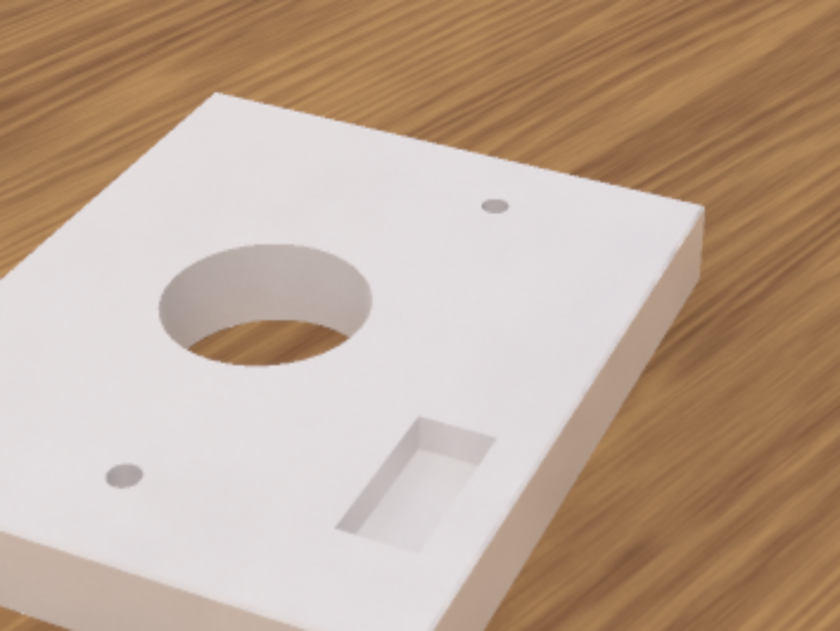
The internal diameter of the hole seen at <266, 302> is 0.03 meters.
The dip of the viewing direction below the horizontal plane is 36°.
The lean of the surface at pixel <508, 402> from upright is 90°.
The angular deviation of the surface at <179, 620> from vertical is 0°.
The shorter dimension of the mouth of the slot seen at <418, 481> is 0.01 meters.
